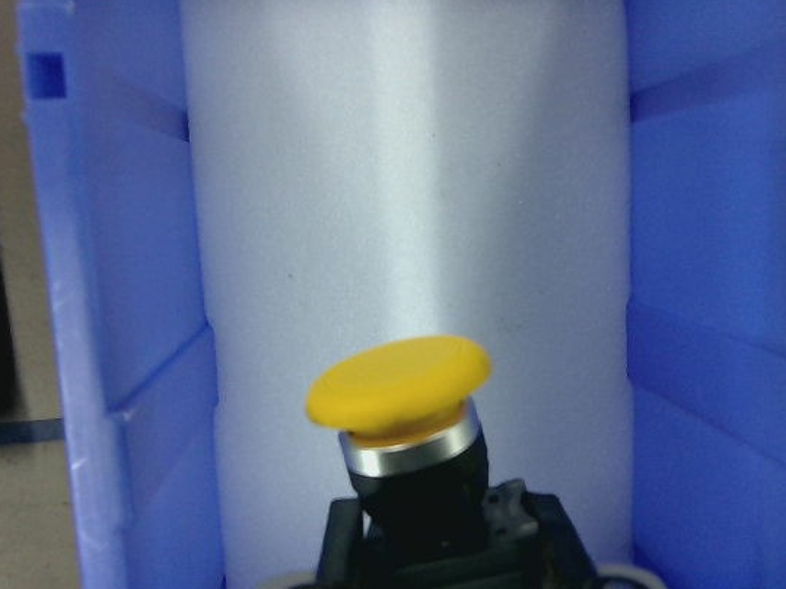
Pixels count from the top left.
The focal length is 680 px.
* **width of the yellow button at (x=395, y=392) (centimeters):** 4
